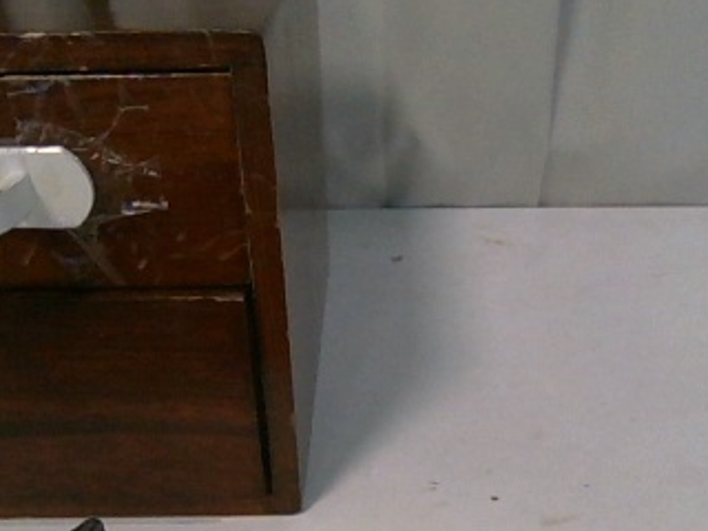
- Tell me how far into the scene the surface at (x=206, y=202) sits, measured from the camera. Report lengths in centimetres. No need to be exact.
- ~32 cm
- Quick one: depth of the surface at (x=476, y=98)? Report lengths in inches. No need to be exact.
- ~25 in
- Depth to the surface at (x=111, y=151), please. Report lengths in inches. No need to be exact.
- ~12 in
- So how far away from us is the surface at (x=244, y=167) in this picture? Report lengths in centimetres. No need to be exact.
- ~32 cm
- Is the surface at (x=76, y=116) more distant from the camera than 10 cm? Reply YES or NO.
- YES
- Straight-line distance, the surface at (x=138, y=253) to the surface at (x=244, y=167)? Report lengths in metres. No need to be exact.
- ~0.05 m
